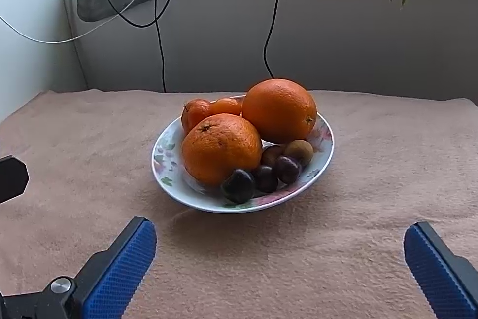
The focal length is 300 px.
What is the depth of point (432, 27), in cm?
47.7
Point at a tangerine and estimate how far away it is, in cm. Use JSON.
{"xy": [222, 144], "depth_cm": 24.8}
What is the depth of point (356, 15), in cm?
49.1
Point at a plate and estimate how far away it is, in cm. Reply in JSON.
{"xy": [176, 182], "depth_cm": 26.1}
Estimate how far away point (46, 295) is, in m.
0.06
